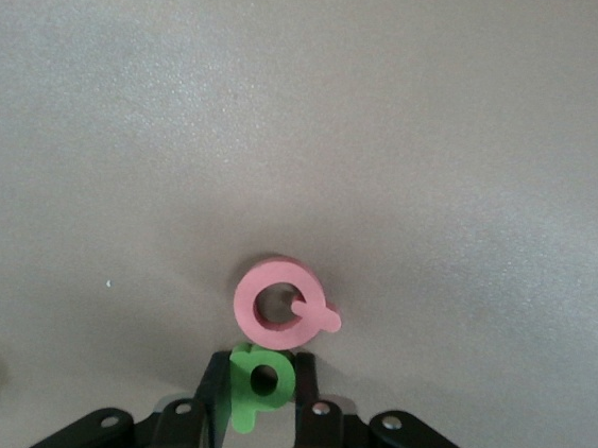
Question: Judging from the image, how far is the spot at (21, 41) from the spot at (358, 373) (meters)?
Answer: 0.17 m

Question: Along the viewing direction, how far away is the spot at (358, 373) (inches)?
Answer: 6 in

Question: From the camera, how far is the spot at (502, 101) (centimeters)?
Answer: 15 cm

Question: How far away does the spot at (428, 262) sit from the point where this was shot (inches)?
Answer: 6 in

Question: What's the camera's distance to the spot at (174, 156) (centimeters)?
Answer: 15 cm

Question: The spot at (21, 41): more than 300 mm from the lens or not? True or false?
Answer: false

